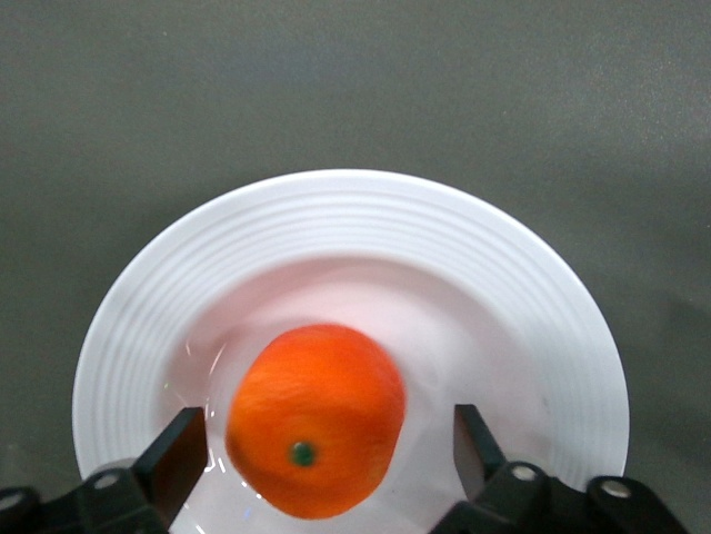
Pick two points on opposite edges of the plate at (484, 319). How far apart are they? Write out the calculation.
Physical size ≈ 20.0 cm
Opposite edges: (81, 351), (617, 351)
Apparent size = 617 − 81 = 536 px
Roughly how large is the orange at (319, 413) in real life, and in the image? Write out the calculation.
Physical size ≈ 6.5 cm
Opposite edges: (274, 505), (360, 333)
Apparent size = √((360 − 274)² + (505 − 333)²) = 192 px
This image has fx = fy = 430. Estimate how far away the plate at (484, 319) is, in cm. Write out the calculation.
Depth = focal length × physical size ÷ apparent size = 430 × 20.0 ÷ 536 = 16.0 cm
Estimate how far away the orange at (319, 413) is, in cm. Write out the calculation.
Depth = focal length × physical size ÷ apparent size = 430 × 6.5 ÷ 192 = 14.6 cm
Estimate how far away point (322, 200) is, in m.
0.15
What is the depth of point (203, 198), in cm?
18.1
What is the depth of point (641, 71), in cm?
16.6
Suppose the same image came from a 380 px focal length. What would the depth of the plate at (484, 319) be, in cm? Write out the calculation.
Depth = focal length × physical size ÷ apparent size = 380 × 20.0 ÷ 536 = 14.2 cm
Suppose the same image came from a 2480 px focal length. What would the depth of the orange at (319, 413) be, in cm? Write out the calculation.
Depth = focal length × physical size ÷ apparent size = 2480 × 6.5 ÷ 192 = 84.0 cm
